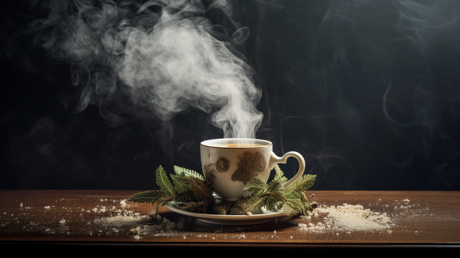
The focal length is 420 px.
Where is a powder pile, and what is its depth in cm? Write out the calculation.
Position in the image: (348, 219)
Opposite edges: (299, 223), (390, 219)
Span in pixels = √((390 − 299)² + (223 − 219)²) = 91 px
Physical span ≈ 10.9 cm
Depth = focal length × physical span / span in pixels = 420 × 10.9 / 91 = 50.3 cm
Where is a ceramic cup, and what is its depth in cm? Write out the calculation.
Position in the image: (241, 165)
Opposite edges: (203, 167), (304, 161)
Span in pixels = √((304 − 203)² + (167 − 161)²) = 101 px
Physical span ≈ 12.3 cm
Depth = focal length × physical span / span in pixels = 420 × 12.3 / 101 = 51.1 cm
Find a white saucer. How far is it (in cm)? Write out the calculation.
Position in the image: (228, 217)
Opposite edges: (166, 207), (283, 215)
Span in pixels = √((283 − 166)² + (215 − 207)²) = 117 px
Physical span ≈ 13.2 cm
Depth = focal length × physical span / span in pixels = 420 × 13.2 / 117 = 47.4 cm
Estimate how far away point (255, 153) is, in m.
0.51
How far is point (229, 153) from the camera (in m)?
0.50
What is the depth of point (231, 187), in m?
0.52
